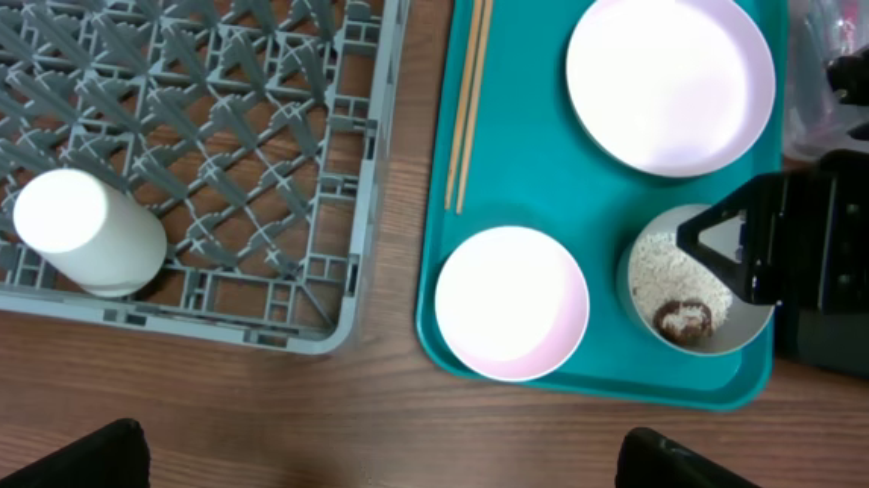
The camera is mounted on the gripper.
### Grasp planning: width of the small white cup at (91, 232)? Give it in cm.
I'd put it at 6 centimeters.

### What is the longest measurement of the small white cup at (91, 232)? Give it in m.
around 0.10 meters

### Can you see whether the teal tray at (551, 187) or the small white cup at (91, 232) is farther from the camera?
The teal tray, I'd say.

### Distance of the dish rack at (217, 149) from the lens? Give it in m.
Around 0.43 meters.

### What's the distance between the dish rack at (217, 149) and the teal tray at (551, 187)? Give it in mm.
Best guess: 298 millimeters.

